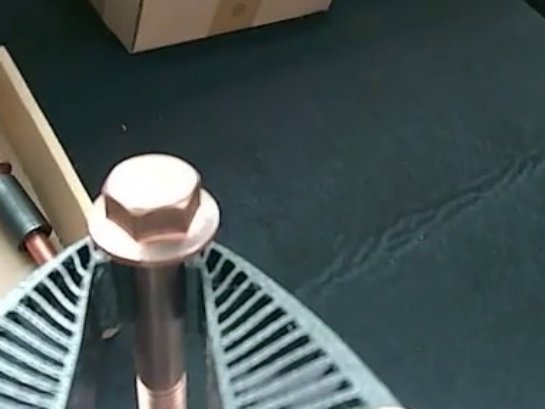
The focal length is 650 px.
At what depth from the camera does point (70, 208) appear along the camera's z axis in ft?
0.945

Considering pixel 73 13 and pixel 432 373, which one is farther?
pixel 73 13

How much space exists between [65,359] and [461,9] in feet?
1.887

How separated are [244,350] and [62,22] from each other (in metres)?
0.363

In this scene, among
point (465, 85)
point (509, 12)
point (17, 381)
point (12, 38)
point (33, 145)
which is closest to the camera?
point (17, 381)

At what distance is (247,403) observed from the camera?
0.290 feet

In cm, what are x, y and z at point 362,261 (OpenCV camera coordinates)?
(4.9, 3.1, 37.3)

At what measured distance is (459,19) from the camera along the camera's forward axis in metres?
0.582

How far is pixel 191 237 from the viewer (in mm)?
110

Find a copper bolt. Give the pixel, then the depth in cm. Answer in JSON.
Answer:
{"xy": [158, 283], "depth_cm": 11.2}

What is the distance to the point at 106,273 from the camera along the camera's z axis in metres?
0.112

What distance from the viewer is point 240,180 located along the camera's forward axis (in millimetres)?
377

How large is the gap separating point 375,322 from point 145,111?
0.176 m

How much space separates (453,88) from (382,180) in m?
0.136

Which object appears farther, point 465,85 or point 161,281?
point 465,85

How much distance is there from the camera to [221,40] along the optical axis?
0.449 metres

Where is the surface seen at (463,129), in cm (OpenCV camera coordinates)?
(13.6, -5.4, 48.1)

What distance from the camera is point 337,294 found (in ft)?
1.157
